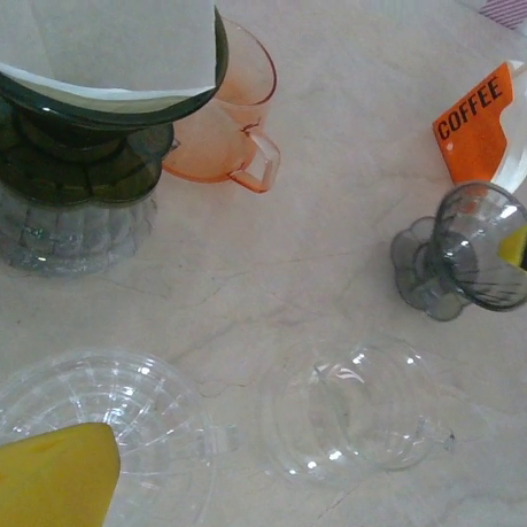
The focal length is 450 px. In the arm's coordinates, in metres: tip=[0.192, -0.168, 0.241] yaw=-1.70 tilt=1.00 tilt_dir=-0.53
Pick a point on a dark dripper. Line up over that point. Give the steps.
Dark dripper: pixel (78, 138)
Going straight down, the gripper lands at: (129, 471)
Error right in the image ≈ -0.064 m
Error up in the image ≈ 0.130 m
Image right, in the arm's axes = (cos(yaw), sin(yaw)) = (cos(-1.70), sin(-1.70)) = (-0.129, -0.992)
Image up, in the arm's axes = (-sin(yaw), cos(yaw)) = (0.992, -0.129)
Move = error right × image right + error up × image up = -0.064 × (-0.129, -0.992) + 0.130 × (0.992, -0.129) = (0.137, 0.047) m
Goal = tip + move = (0.192, -0.168) + (0.137, 0.047) = (0.329, -0.121) m
Length of the move = √(0.137² + 0.047²) = 0.145 m
Lined up before the move (within 0.02 m)? 0.145 ≥ 0.02, so no
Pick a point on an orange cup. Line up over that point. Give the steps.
Orange cup: pixel (221, 128)
Going straight down, the gripper lands at: (129, 471)
Error right in the image ≈ 0.026 m
Error up in the image ≈ 0.264 m
Image right, in the arm's axes = (cos(yaw), sin(yaw)) = (cos(-1.70), sin(-1.70)) = (-0.129, -0.992)
Image up, in the arm's axes = (-sin(yaw), cos(yaw)) = (0.992, -0.129)
Move = error right × image right + error up × image up = 0.026 × (-0.129, -0.992) + 0.264 × (0.992, -0.129) = (0.259, -0.060) m
Goal = tip + move = (0.192, -0.168) + (0.259, -0.060) = (0.451, -0.228) m
Length of the move = √(0.259² + (-0.060)²) = 0.266 m
Lined up before the move (within 0.02 m)? 0.266 ≥ 0.02, so no
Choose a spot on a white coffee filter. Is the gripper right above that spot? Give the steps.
White coffee filter: pixel (90, 39)
Going straight down, the gripper lands at: (129, 471)
Error right in the image ≈ -0.065 m
Error up in the image ≈ 0.129 m
Image right, in the arm's axes = (cos(yaw), sin(yaw)) = (cos(-1.70), sin(-1.70)) = (-0.129, -0.992)
Image up, in the arm's axes = (-sin(yaw), cos(yaw)) = (0.992, -0.129)
Move = error right × image right + error up × image up = -0.065 × (-0.129, -0.992) + 0.129 × (0.992, -0.129) = (0.136, 0.048) m
Goal = tip + move = (0.192, -0.168) + (0.136, 0.048) = (0.328, -0.120) m
Length of the move = √(0.136² + 0.048²) = 0.144 m
Lined up (within 0.02 m)? 0.144 ≥ 0.02, so no
